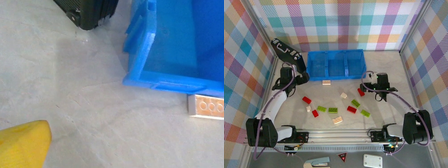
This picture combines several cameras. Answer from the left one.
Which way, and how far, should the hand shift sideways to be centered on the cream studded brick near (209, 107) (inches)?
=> 4.4 in to the right
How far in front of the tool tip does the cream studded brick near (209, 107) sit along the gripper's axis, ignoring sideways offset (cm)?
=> approx. 14.8 cm
